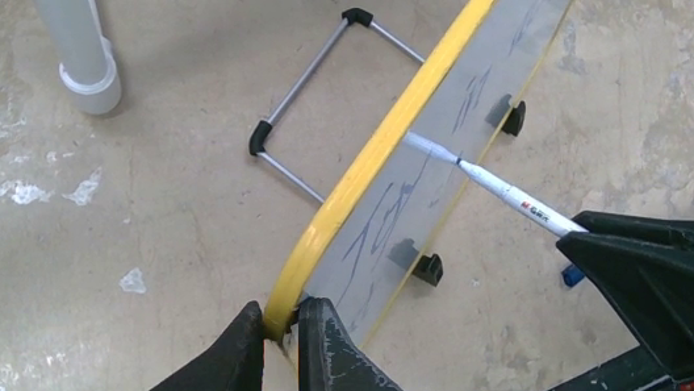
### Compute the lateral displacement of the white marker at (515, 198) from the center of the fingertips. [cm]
It's 10.7 cm right.

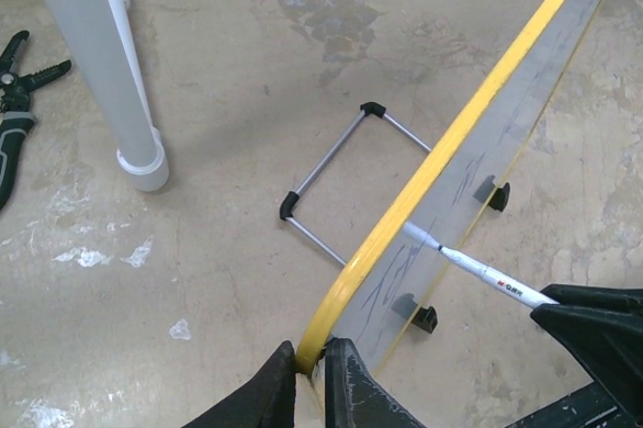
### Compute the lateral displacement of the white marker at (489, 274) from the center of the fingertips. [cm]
It's 9.4 cm right.

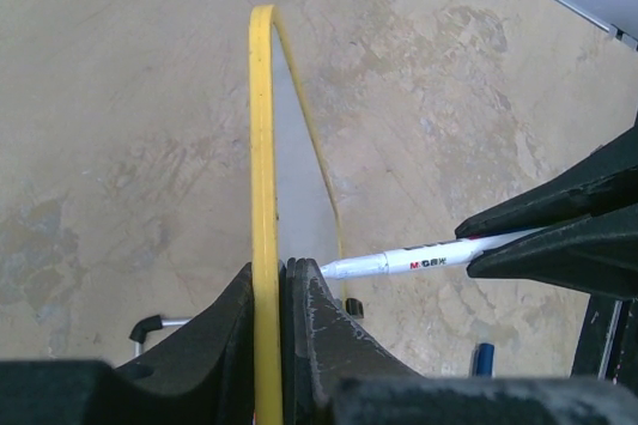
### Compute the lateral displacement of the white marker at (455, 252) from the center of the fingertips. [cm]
It's 6.7 cm right.

